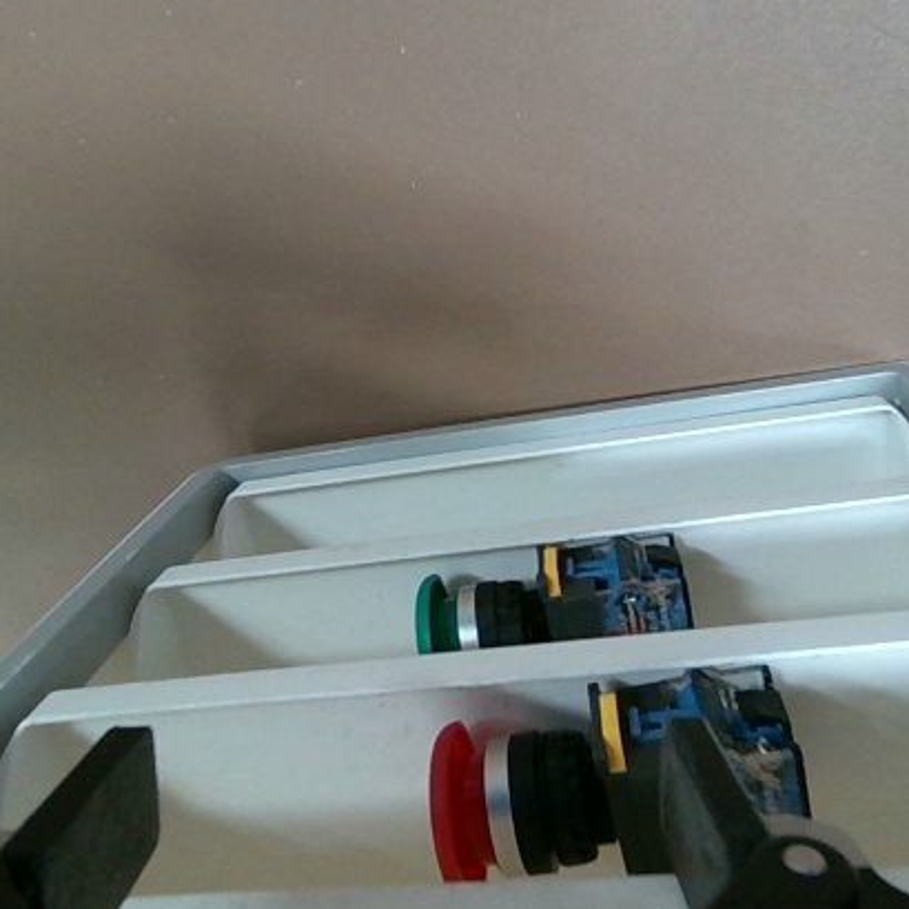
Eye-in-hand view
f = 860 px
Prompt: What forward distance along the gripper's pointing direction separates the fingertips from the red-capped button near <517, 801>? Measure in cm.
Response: 0.9 cm

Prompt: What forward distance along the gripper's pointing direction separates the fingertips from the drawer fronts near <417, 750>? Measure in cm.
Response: 3.2 cm

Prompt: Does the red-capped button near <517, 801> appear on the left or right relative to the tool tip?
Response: right

